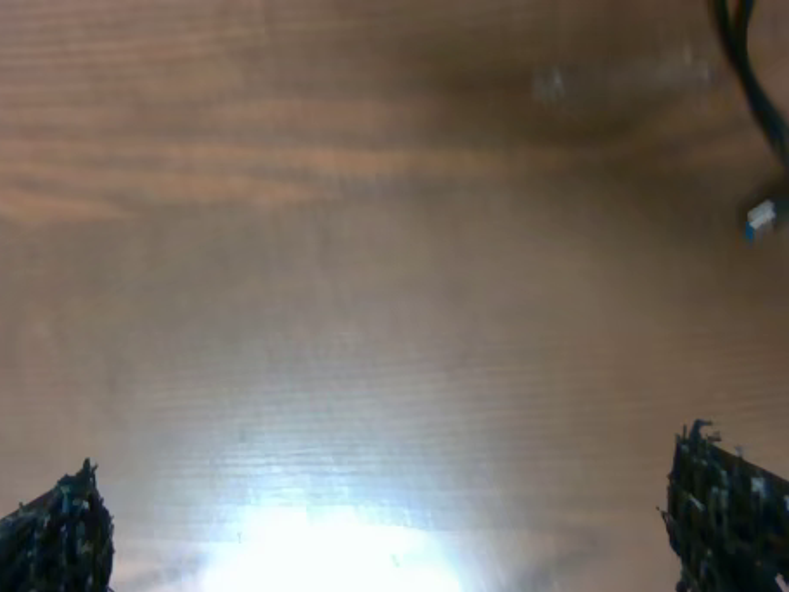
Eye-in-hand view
the small pale plug at (760, 218) camera depth: 25.8 cm.
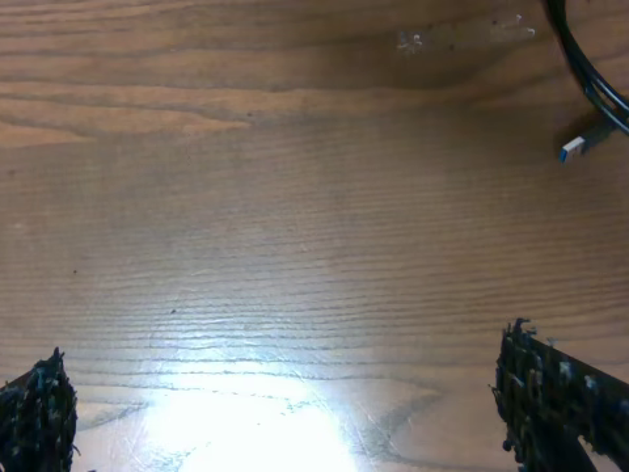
the blue-tipped plug at (570, 150) camera depth: 25.2 cm.
